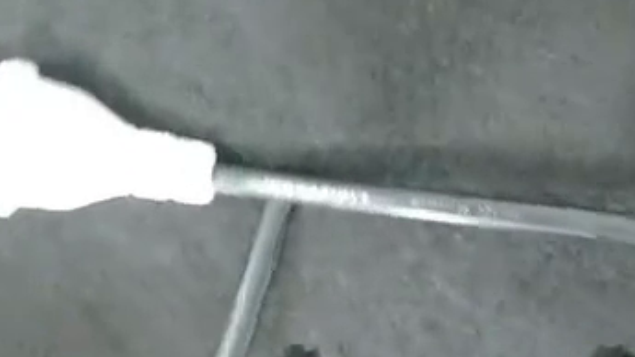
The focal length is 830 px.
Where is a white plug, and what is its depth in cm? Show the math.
Location: (61, 155)
Endpoints: (61, 83), (61, 210)
Size in pixels = 210 − 83 = 127 px
Actual size ≈ 2.4 cm
Depth = focal length × actual size / size in pixels = 830 × 2.4 / 127 = 15.7 cm
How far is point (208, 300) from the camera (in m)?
0.170
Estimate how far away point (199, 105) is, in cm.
15.3
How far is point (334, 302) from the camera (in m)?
0.167
